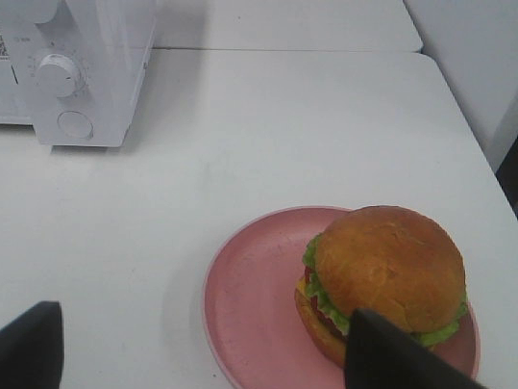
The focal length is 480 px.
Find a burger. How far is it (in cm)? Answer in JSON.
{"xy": [388, 265], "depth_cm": 29.6}
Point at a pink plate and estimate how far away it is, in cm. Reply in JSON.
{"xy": [259, 319], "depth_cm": 37.5}
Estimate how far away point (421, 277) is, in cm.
29.1
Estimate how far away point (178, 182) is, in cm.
51.3
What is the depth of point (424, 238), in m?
0.304
